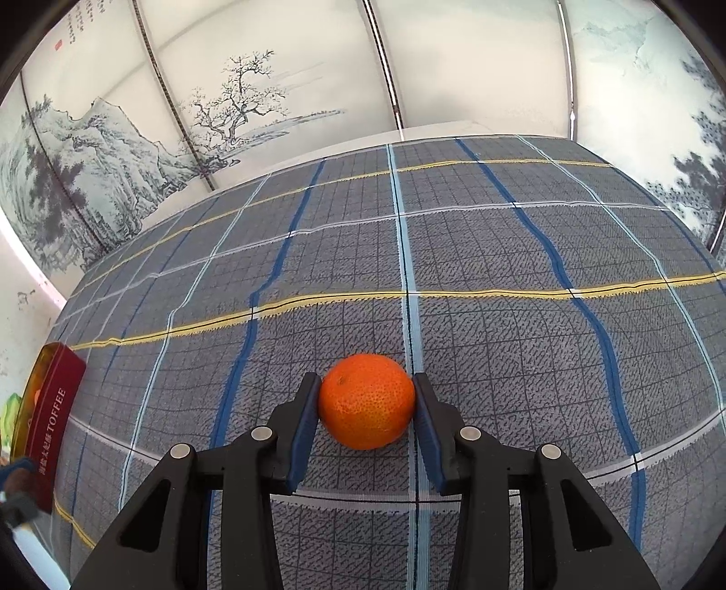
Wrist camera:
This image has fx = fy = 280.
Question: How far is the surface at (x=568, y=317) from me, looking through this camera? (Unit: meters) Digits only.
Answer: 0.129

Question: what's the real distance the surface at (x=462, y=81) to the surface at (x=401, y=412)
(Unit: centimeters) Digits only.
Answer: 66.3

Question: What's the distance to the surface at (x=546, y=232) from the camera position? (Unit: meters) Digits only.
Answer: 0.177

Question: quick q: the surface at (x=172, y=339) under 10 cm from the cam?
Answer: no

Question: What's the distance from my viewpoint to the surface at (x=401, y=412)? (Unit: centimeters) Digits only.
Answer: 9.6

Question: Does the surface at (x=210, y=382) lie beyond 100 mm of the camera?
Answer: yes

